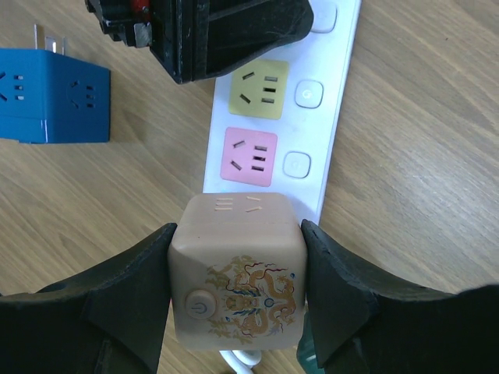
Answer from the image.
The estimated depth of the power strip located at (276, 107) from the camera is 18 cm.
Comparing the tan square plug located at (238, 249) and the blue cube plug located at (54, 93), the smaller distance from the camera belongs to the tan square plug.
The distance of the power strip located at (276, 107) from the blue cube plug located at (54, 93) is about 14 cm.
